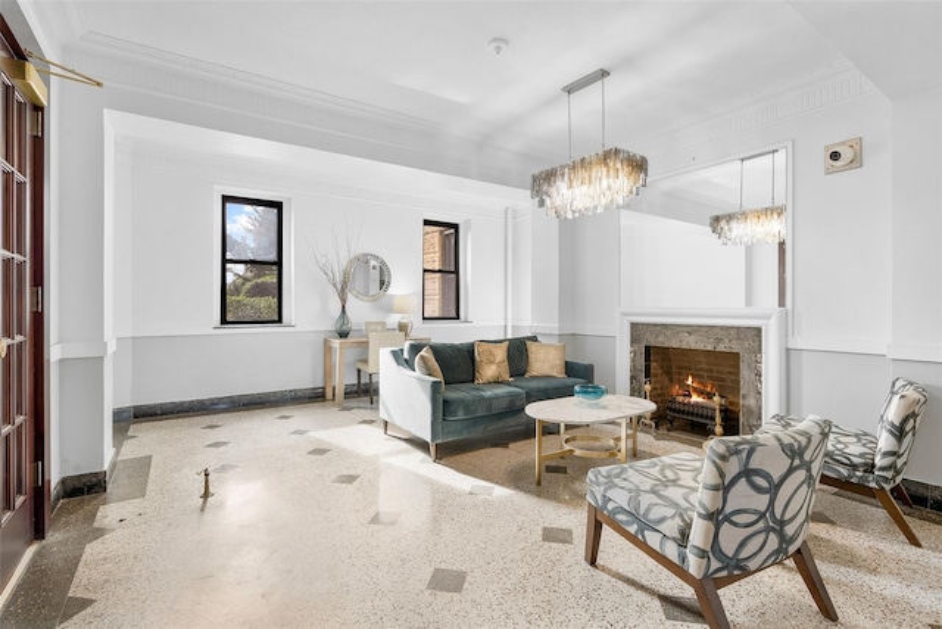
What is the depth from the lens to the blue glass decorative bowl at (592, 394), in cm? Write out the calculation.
Edge pixels: (573, 391), (607, 393)
Physical span across the view ≈ 24.1 cm
Span in pixels = sqrt((607 - 573)^2 + (393 - 391)^2) = 34 px
Focal length ≈ 480 px
Distance from the camera = focal length * physical span / span in pixels = 480 * 24.1 / 34 = 340.2 cm
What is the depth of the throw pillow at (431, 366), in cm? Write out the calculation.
Edge pixels: (423, 347), (443, 387)
Physical span across the view ≈ 36.0 cm
Span in pixels = sqrt((443 - 423)^2 + (387 - 347)^2) = 45 px
Distance from the camera = focal length * physical span / span in pixels = 480 * 36.0 / 45 = 384.0 cm
